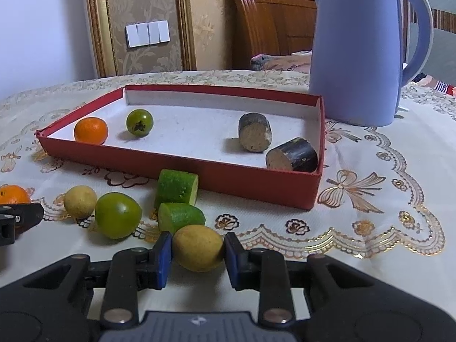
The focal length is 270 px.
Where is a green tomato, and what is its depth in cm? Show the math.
Pixel: (139, 120)
Endpoints: (139, 108), (139, 136)
Apparent span = 136 − 108 = 28 px
Physical span ≈ 3.5 cm
Distance from the camera = focal length × physical span / apparent span = 270 × 3.5 / 28 = 33.8 cm
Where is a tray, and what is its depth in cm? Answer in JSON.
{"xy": [194, 135], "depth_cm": 32.5}
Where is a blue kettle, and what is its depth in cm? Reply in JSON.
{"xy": [358, 74], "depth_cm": 30.6}
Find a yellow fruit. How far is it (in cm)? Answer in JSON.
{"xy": [198, 247], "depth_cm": 13.1}
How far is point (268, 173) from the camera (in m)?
0.20
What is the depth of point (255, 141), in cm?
26.9
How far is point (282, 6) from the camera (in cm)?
115.9
